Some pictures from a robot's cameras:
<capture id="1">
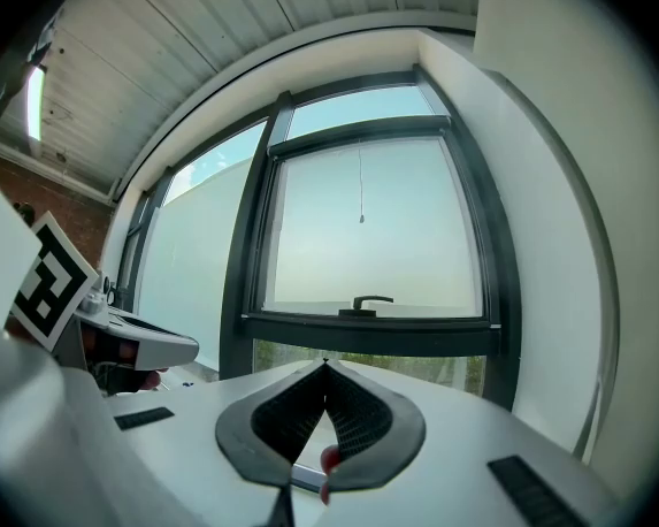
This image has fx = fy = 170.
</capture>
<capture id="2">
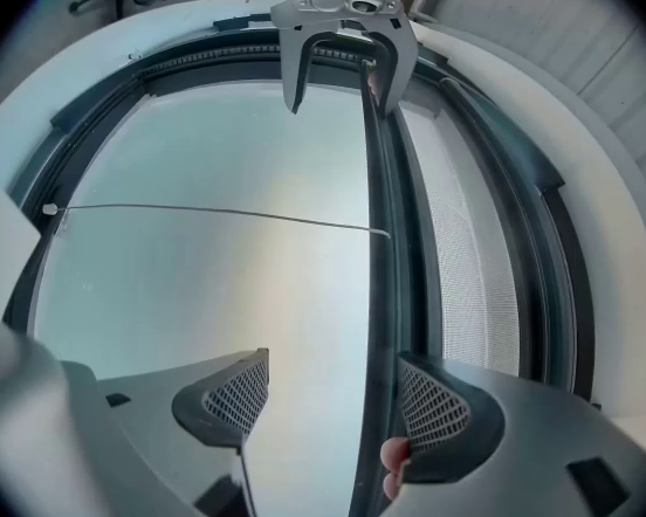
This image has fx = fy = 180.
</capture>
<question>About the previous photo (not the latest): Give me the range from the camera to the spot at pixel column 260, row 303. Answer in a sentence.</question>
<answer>Its depth is about 25.6 in.</answer>
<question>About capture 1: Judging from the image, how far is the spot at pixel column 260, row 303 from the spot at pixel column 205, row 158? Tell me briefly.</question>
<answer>roughly 60.3 in</answer>
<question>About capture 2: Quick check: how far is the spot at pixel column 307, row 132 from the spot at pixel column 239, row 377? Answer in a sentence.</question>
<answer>I'd say 12.1 in.</answer>
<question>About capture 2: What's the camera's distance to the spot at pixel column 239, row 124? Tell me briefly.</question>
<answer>Looks like 9.4 in.</answer>
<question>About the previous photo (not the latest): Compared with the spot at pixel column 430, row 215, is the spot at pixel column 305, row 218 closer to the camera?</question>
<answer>No.</answer>
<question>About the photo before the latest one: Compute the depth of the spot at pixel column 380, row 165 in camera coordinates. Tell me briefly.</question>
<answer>Roughly 27.0 in.</answer>
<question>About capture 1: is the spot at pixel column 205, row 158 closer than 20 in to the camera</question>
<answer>No.</answer>
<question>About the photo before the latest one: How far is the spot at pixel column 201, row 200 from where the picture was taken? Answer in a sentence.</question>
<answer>The camera is 40.4 in from the spot at pixel column 201, row 200.</answer>
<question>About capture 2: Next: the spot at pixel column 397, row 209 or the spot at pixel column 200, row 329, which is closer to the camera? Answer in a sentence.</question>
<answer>The spot at pixel column 397, row 209 is nearer the lens.</answer>
